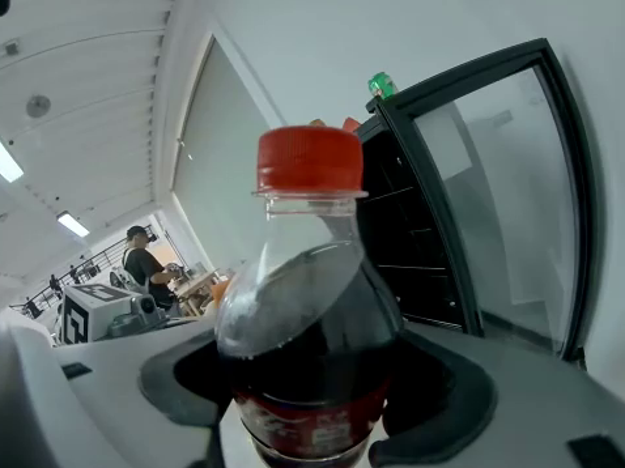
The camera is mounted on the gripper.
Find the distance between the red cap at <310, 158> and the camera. 0.07 m
